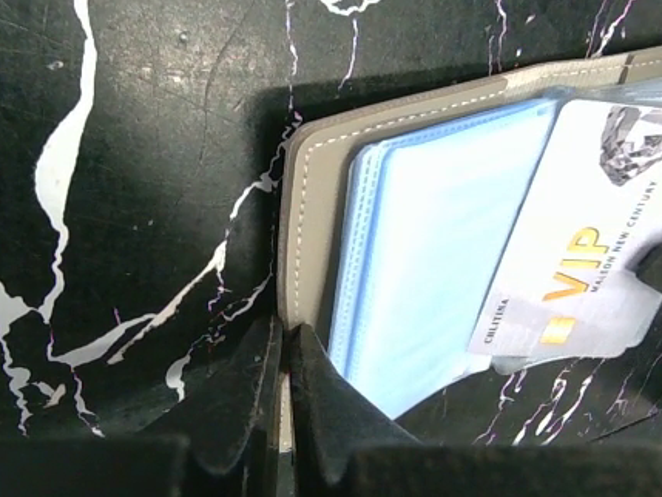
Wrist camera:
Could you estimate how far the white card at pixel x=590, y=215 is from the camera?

I'd estimate 16.4 cm.

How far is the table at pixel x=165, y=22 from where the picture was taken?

Estimated at 9.7 cm.

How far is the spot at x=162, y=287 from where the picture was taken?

Depth: 12.5 cm.

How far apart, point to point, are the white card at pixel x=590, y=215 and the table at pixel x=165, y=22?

Approximately 12.0 cm.

